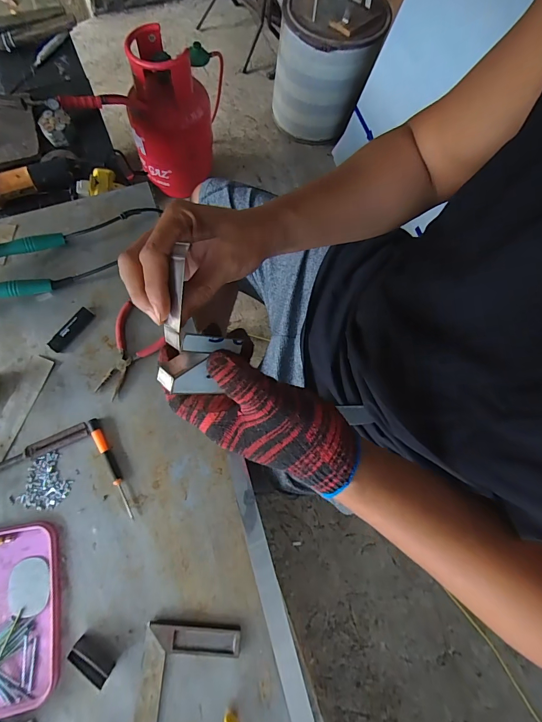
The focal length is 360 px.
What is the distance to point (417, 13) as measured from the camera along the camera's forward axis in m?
0.987

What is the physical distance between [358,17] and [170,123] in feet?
2.737

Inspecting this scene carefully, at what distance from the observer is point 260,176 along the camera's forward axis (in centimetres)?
152.6

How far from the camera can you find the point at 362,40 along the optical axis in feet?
3.900

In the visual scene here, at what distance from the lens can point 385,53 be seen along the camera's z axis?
112.1 centimetres

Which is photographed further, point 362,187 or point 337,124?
point 337,124

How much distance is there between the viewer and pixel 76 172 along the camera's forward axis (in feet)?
2.417

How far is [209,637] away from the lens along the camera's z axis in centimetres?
48.3

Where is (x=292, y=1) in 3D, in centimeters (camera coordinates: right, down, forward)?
(7.5, -137.3, 116.3)

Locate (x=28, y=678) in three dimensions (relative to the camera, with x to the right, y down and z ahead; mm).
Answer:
(-290, 361, 455)

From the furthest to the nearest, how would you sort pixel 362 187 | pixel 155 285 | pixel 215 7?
pixel 215 7, pixel 362 187, pixel 155 285

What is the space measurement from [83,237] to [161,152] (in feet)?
2.692

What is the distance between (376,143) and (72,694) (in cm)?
72.7

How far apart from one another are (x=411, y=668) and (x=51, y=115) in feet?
5.869

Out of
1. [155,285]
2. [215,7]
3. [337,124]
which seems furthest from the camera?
[215,7]

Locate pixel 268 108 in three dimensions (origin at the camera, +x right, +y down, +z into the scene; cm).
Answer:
(-2.3, -132.8, 166.3)

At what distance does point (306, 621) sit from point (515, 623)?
1.055 m

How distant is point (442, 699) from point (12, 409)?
140.2 centimetres

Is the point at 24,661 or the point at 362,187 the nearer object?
the point at 362,187

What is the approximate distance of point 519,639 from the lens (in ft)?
1.003

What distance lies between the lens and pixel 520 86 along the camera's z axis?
0.781 feet

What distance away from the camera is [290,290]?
557mm

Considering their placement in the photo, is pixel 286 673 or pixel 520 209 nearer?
pixel 520 209
